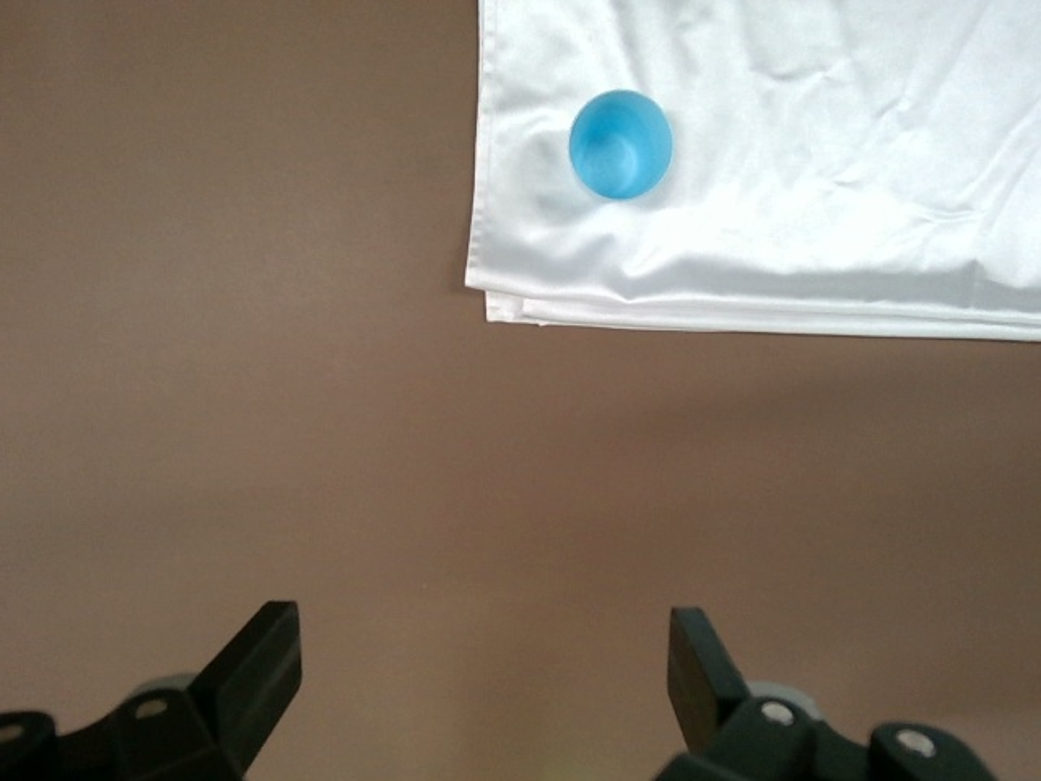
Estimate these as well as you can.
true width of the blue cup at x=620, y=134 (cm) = 7.8
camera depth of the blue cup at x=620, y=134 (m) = 0.483
